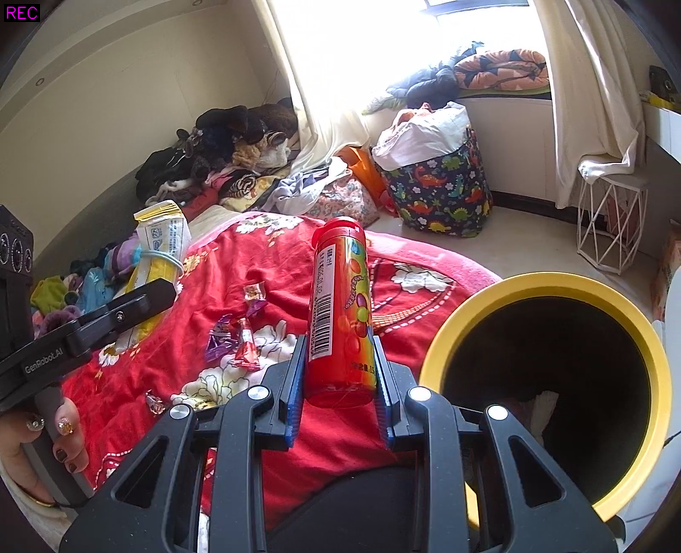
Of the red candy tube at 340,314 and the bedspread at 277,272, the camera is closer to the red candy tube.
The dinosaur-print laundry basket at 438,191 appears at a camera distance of 1.07 metres.
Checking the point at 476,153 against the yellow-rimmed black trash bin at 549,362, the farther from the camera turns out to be the point at 476,153.
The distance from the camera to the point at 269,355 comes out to 0.31 metres.
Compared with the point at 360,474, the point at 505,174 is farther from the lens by 0.93 metres.
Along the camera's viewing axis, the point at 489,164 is 1.15 metres out.
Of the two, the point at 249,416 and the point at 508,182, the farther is the point at 508,182.
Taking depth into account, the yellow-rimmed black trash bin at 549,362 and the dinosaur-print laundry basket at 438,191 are 0.97 metres apart.
